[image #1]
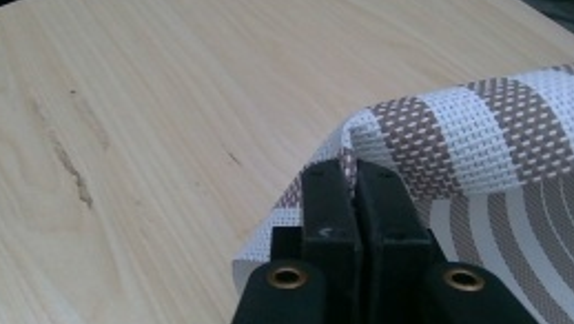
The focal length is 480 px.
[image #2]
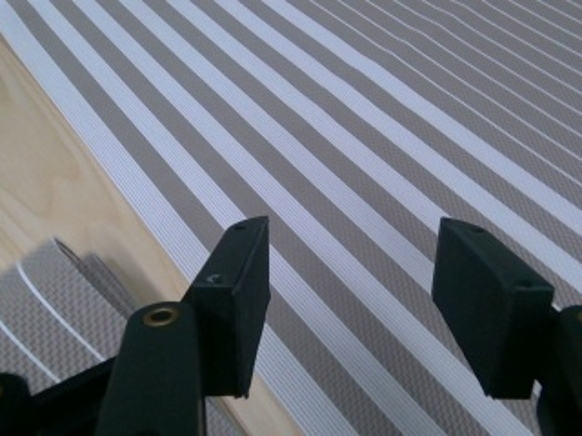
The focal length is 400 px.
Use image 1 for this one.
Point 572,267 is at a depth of 23.2 centimetres.
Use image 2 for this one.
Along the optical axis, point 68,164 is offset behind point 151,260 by 2.9 centimetres.
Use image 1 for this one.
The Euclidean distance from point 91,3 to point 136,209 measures 19.1 centimetres.
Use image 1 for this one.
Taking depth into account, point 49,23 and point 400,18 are 25.7 centimetres apart.
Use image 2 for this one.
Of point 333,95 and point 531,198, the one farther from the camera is point 333,95.
